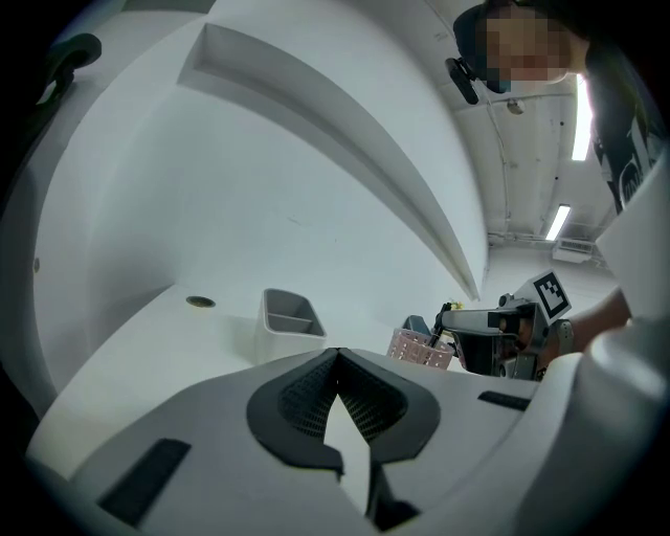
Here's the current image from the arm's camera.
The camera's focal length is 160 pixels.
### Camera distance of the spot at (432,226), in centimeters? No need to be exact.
111 cm from the camera.

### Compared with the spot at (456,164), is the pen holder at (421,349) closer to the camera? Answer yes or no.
Yes.

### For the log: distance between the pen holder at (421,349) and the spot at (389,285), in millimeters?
It comes to 735 mm.

